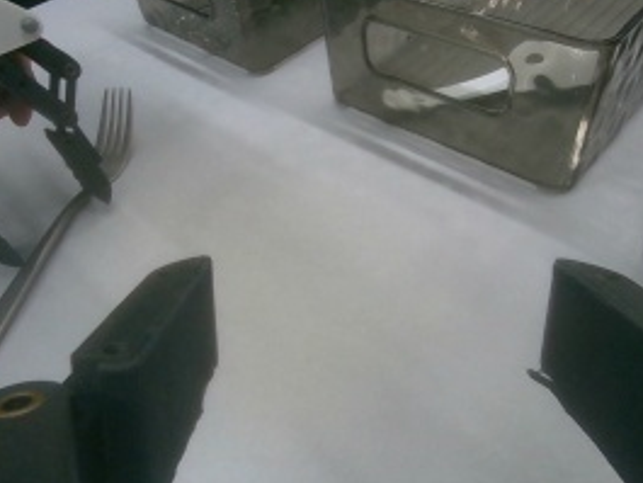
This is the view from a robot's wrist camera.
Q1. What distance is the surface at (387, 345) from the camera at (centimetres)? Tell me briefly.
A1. Relative to the camera, the surface at (387, 345) sits at a depth of 20.7 centimetres.

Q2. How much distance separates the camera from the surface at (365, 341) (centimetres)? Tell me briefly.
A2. The surface at (365, 341) sits 21.0 centimetres from the camera.

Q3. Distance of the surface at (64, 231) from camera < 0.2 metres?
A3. no

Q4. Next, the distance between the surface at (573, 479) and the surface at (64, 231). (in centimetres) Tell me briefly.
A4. As the crow flies, the surface at (573, 479) to the surface at (64, 231) is 25.6 centimetres.

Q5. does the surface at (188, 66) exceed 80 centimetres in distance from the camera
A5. no

